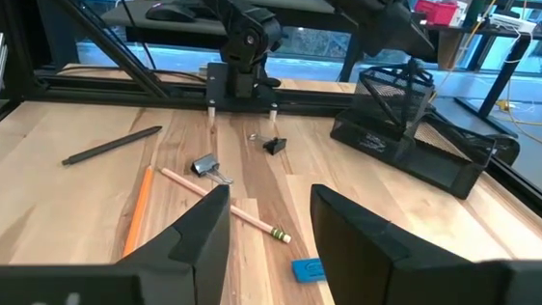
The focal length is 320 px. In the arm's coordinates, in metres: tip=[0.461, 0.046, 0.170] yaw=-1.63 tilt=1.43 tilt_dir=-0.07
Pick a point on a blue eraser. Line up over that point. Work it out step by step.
Blue eraser: at (309, 269)
Going straight down, the gripper lands: below the image
Gap right in the image ≈ 0.059 m
Gap up in the image ≈ 0.107 m
Image right, in the arm's axes = (cos(yaw), sin(yaw)) = (cos(-1.63), sin(-1.63)) = (-0.059, -0.998)
Image up, in the arm's axes = (-sin(yaw), cos(yaw)) = (0.998, -0.059)
Move = gap right * image right + gap up * image up = 0.059 * (-0.059, -0.998) + 0.107 * (0.998, -0.059) = (0.103, -0.065) m
Goal = tip + move = (0.461, 0.046) + (0.103, -0.065) = (0.564, -0.019) m
Length of the move = sqrt(0.103^2 + (-0.065)^2) = 0.122 m
Lined up before the move (within 0.02 m)? 0.122 >= 0.02, so no
